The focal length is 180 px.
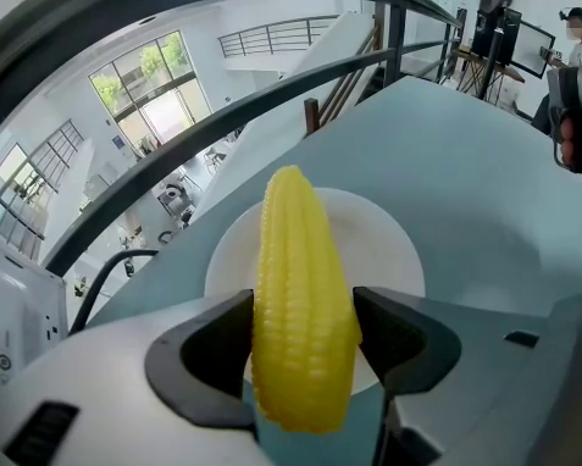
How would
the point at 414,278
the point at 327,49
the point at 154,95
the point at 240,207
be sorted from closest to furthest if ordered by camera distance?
1. the point at 414,278
2. the point at 240,207
3. the point at 327,49
4. the point at 154,95

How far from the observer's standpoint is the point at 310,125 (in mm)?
2253

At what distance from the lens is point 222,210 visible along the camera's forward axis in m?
0.207

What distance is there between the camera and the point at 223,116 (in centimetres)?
22.8

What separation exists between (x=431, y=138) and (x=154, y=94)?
7.696 meters

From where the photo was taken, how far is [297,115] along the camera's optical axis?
83.27 inches

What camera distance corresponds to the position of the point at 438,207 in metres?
0.146

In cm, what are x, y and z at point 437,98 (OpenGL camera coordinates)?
(29.1, 25.7, -24.0)

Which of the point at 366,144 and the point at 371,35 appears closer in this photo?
the point at 366,144

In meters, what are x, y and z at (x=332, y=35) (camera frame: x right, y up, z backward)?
(0.521, 2.613, -1.590)

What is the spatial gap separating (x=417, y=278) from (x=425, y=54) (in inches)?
188.05

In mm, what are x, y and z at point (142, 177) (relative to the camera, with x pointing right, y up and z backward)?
(-197, 65, -201)

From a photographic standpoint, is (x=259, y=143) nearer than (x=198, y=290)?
No

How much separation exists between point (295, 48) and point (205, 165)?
4097mm

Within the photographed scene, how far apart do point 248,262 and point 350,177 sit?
0.455ft

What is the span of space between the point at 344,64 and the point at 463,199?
0.384 metres

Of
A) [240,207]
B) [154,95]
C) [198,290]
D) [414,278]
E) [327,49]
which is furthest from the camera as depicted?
[154,95]

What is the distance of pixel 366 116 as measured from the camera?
0.248 metres

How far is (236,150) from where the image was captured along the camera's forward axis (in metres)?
1.710

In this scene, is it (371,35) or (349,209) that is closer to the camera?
(349,209)

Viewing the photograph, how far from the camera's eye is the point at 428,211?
0.147 meters

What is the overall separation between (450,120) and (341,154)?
0.212m

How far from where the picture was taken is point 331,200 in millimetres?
177
